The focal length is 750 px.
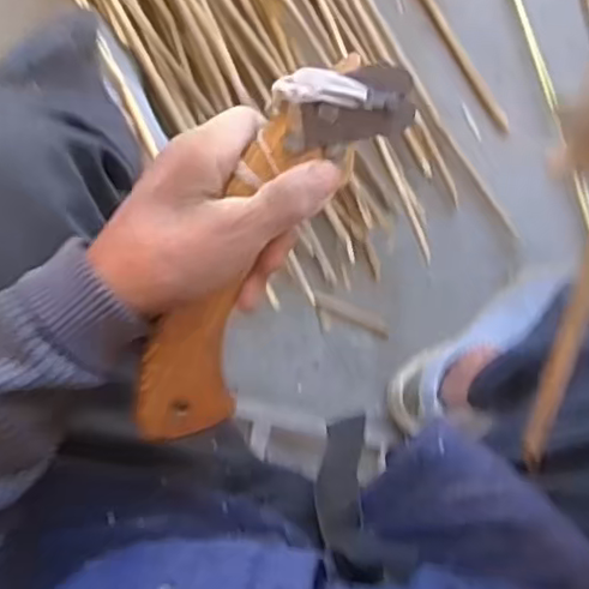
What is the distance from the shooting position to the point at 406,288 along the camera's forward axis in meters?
0.92

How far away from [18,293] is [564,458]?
359 millimetres

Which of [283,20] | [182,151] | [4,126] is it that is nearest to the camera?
[182,151]

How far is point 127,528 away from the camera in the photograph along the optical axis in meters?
0.46

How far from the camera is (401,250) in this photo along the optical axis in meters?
0.92

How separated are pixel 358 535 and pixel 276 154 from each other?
0.23m

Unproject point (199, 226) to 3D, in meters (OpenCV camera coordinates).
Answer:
(-0.043, -0.031, 0.344)

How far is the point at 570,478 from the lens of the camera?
49.3 centimetres

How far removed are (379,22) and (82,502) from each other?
2.164 feet

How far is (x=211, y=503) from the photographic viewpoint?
475mm

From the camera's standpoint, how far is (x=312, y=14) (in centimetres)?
87.6

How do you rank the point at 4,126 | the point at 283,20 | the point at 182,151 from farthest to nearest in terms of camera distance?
the point at 283,20 → the point at 4,126 → the point at 182,151

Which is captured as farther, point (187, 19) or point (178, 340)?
point (187, 19)

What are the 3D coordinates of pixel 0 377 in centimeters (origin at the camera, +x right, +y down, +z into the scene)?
(-12.9, 3.7, 33.3)

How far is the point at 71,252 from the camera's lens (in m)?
0.35

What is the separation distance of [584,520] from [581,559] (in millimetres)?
32

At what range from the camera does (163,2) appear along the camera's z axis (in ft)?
2.94

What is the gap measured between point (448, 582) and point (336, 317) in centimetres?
50.7

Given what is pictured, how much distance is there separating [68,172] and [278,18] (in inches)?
20.07

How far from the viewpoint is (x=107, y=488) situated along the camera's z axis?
17.74 inches

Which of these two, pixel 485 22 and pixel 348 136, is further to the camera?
pixel 485 22

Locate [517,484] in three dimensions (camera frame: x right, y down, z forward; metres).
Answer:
(0.144, 0.123, 0.477)
